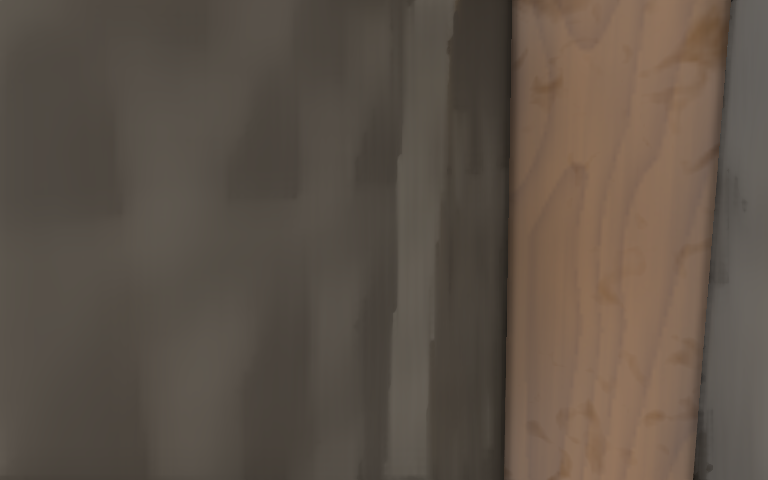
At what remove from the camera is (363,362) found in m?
0.192

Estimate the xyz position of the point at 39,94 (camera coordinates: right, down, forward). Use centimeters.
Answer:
(-5.9, -2.5, 8.8)

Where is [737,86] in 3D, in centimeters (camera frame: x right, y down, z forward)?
(15.6, -6.8, 22.8)

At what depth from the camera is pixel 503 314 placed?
0.360 meters

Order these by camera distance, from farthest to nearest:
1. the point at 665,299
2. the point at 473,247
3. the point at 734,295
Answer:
the point at 665,299 > the point at 473,247 > the point at 734,295

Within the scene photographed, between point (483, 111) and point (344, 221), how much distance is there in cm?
15.7

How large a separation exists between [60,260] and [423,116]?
0.163 meters

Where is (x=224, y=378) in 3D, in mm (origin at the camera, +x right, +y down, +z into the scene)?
(-40, 35, 130)

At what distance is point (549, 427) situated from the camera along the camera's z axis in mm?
365

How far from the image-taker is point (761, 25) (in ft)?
0.568

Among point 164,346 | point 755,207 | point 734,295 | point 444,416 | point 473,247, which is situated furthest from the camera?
point 473,247

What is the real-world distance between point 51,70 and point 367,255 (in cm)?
11.8

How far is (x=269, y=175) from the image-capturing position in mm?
141

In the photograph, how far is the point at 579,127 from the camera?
32.7 centimetres

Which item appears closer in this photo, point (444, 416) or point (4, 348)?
point (4, 348)

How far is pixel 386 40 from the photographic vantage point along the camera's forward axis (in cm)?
19.3

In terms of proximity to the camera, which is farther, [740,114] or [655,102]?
[655,102]

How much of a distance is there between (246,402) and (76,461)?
0.045m

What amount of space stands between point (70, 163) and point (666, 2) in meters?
0.321

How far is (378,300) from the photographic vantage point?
0.653ft

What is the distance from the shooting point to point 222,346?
129mm

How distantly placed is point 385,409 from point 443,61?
0.158 m

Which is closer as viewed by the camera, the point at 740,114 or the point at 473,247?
the point at 740,114
